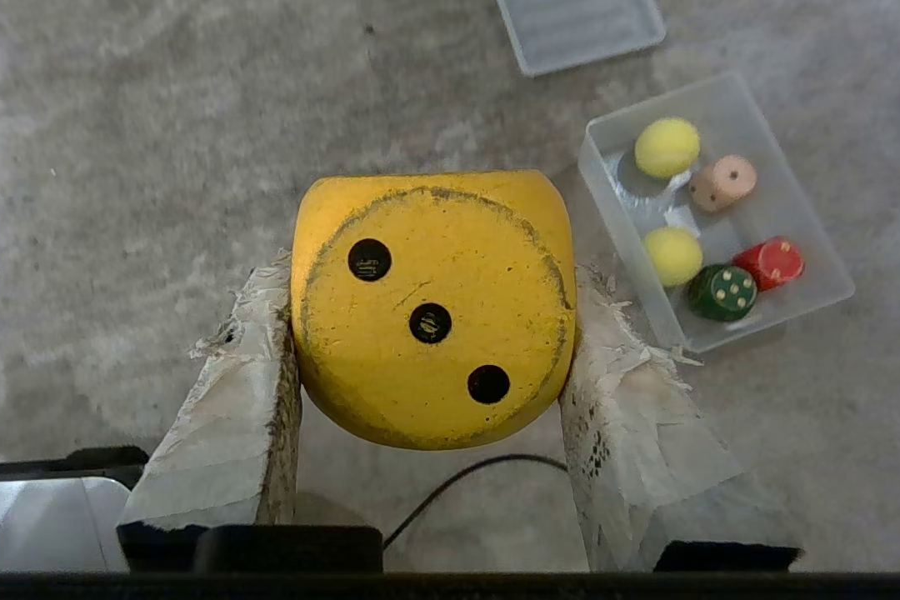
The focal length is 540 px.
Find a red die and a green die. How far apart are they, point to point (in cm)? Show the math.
Red die: at (768, 262), depth: about 54.6 cm
Green die: at (722, 292), depth: about 54.5 cm
Difference in the image plane: about 5.9 cm
Depth difference = 54.6 - 54.5 = 0.1 cm
Straight-line distance = sqrt(difference in the image plane^2 + depth difference^2) = sqrt(5.9^2 + 0.1^2) = 5.9 cm
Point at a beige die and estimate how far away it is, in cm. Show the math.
Pixel: (723, 182)
Edge pixels: (711, 164), (734, 203)
Size in the image = sqrt((734 - 711)^2 + (203 - 164)^2) = 45 px
Physical size: about 4.8 cm
Depth = focal length * physical size / size in the image = 540 * 4.8 / 45 = 57.6 cm
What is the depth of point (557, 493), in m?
0.575
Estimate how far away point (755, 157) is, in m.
0.564
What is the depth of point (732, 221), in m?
0.601
